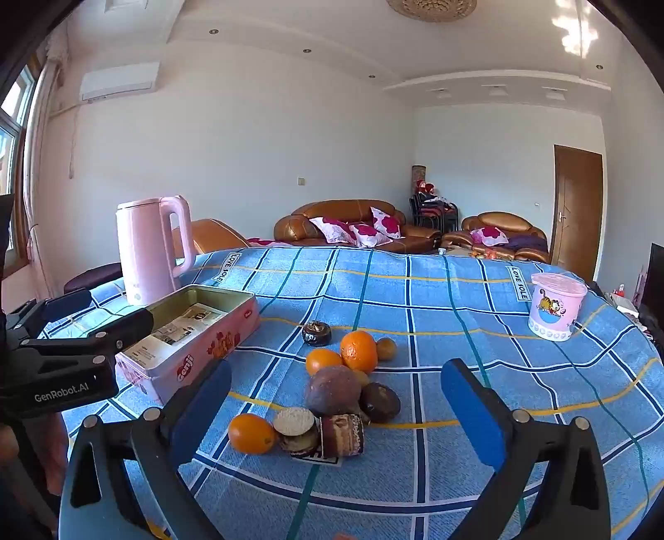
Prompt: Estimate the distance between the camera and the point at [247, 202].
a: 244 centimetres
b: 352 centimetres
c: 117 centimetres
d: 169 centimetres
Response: a

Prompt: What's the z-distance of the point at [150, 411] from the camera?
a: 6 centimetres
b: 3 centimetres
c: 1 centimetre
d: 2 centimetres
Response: a

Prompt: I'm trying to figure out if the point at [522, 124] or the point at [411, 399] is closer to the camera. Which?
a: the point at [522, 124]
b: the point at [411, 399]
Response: b

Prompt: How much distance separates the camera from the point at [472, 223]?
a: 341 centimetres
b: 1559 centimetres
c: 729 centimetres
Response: a

